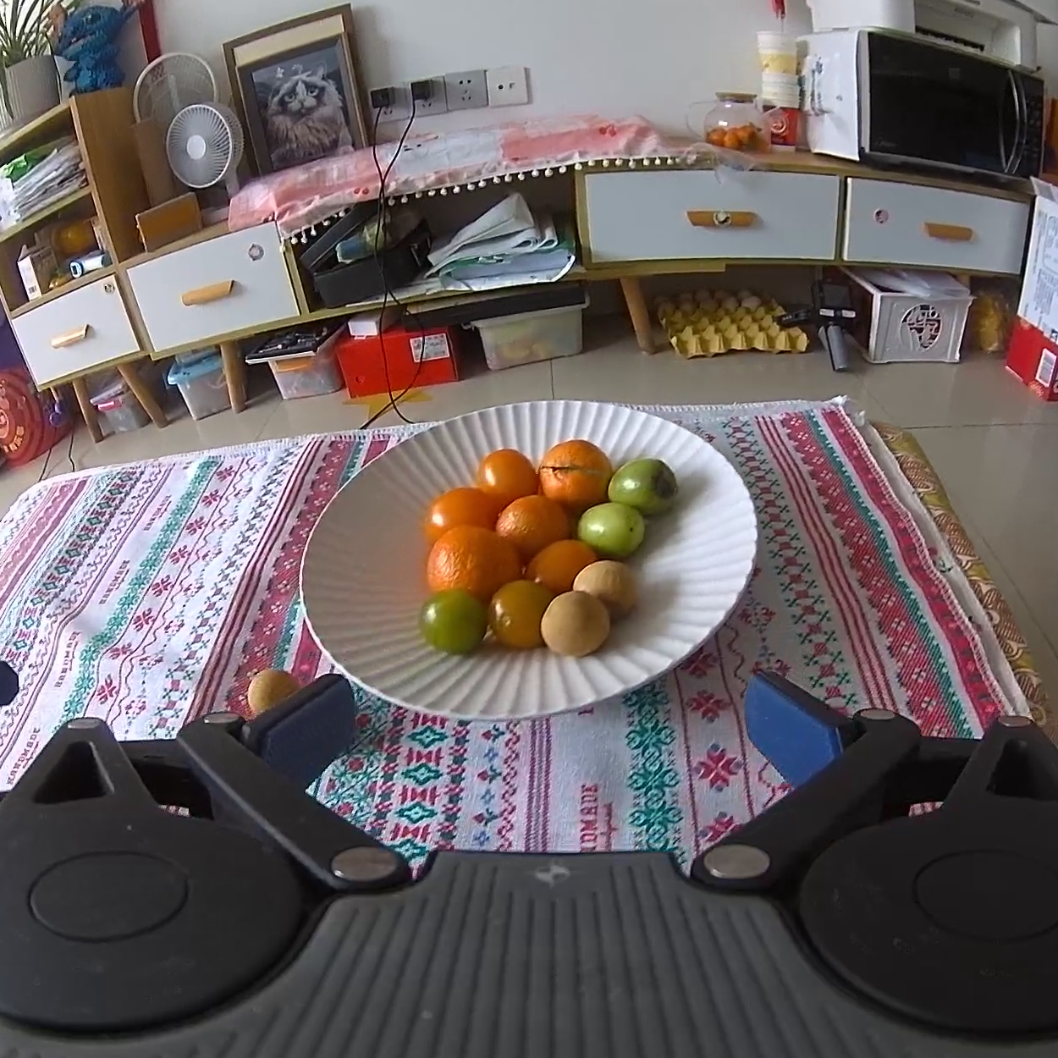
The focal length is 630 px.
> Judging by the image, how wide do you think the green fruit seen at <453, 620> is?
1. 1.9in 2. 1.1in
2. 1.1in
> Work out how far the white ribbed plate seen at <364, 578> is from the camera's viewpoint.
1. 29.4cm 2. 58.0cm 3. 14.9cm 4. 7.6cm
1. 29.4cm
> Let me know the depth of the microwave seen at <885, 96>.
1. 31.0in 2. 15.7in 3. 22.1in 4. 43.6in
1. 31.0in
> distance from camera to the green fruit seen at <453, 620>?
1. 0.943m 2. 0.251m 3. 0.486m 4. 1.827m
2. 0.251m
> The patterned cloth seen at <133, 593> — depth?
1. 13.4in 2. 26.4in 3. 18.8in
1. 13.4in
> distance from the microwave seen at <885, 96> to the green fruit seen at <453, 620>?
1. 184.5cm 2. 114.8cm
2. 114.8cm
